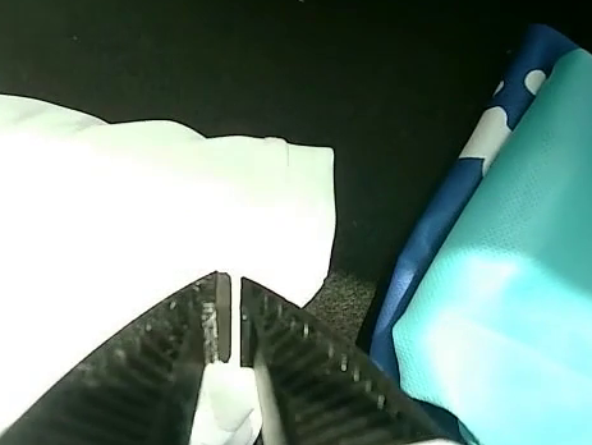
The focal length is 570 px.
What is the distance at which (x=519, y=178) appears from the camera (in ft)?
0.643

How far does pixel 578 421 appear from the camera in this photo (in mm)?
190

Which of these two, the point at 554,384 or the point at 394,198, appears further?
the point at 394,198

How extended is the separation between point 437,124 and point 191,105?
104 mm

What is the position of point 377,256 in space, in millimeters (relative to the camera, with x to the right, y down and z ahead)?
(34, 14, 242)

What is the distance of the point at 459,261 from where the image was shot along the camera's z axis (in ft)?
0.623

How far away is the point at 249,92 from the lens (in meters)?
0.235

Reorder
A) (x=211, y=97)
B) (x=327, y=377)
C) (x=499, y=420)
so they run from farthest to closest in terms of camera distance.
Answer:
(x=211, y=97) → (x=499, y=420) → (x=327, y=377)

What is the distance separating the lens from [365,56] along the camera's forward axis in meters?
0.242

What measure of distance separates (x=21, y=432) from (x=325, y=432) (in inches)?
1.75

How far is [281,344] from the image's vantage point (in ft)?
0.361

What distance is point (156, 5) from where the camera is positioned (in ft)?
0.752

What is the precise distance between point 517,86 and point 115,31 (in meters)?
0.160

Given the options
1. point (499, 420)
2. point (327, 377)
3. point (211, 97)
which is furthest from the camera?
point (211, 97)

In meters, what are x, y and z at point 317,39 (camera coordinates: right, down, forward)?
(0.009, -0.076, 0.239)

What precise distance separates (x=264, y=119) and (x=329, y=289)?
0.075m

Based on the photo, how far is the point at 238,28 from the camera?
0.234 metres

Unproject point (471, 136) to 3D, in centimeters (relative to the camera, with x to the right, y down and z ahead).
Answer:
(7.4, -3.7, 24.7)

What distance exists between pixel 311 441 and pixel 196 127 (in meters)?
0.166

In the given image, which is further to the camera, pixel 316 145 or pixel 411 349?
pixel 316 145

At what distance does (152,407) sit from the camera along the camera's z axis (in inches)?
3.57

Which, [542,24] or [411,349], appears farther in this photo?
[542,24]
